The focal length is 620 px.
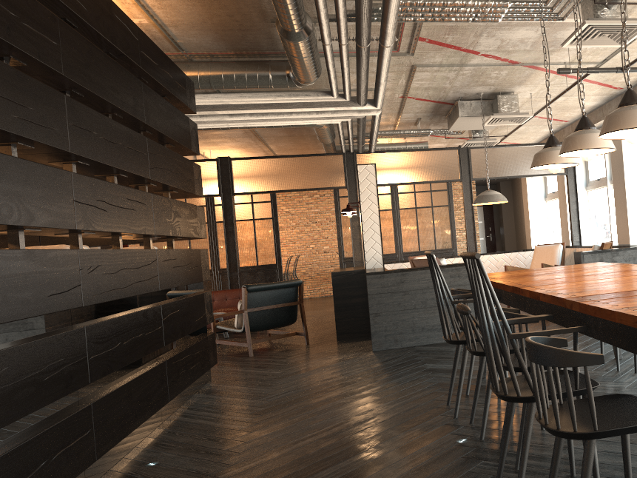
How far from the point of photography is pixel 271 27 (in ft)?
19.2

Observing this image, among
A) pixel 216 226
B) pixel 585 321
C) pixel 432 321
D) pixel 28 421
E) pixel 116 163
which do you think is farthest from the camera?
pixel 216 226

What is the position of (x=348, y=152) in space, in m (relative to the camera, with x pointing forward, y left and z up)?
(10.80, -0.51, 1.48)

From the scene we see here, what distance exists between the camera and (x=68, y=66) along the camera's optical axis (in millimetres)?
3671

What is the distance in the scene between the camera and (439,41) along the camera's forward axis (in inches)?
242

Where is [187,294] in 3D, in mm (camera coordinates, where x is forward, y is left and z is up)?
(5692, 1019, -463)

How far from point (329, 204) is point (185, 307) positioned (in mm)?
10376

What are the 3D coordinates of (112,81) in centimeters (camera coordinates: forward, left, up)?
(427, 117, 95)

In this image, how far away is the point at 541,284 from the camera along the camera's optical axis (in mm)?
3285

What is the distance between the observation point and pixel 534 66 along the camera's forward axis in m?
7.04

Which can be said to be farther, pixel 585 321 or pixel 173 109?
pixel 173 109

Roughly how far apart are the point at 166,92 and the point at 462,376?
11.1 feet

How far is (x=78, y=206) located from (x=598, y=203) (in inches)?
378

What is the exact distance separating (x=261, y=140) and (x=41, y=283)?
8.49 meters

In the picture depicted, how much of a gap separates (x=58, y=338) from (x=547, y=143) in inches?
120

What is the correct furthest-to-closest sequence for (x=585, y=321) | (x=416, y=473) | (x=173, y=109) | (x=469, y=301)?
(x=173, y=109)
(x=469, y=301)
(x=416, y=473)
(x=585, y=321)

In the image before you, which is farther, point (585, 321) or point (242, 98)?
point (242, 98)

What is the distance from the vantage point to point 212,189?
10932mm

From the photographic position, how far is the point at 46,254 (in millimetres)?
3255

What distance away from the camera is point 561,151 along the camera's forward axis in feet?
11.6

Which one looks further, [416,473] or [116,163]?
[116,163]

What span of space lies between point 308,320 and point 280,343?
235cm

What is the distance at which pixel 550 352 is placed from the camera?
5.80 feet
